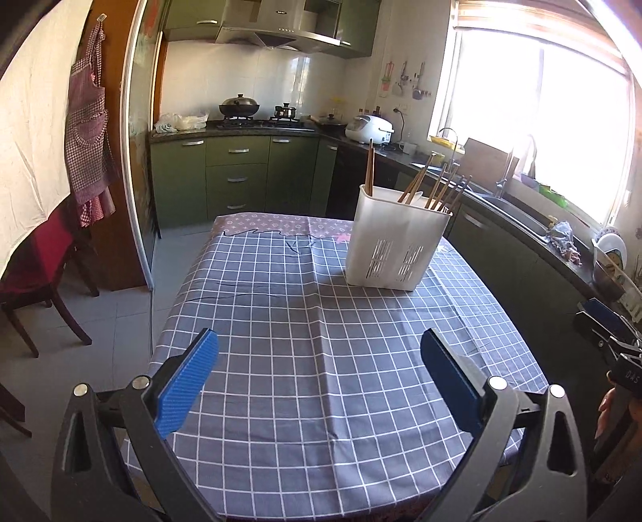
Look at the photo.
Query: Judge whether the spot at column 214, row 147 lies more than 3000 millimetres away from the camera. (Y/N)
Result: N
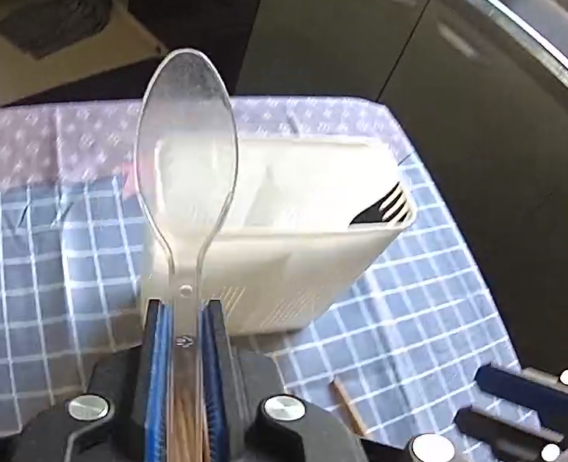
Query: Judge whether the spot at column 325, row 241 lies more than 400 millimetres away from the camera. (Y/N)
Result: N
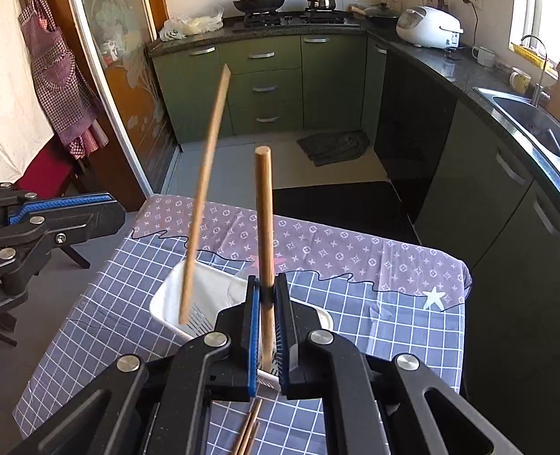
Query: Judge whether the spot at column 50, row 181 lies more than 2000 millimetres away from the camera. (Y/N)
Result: N
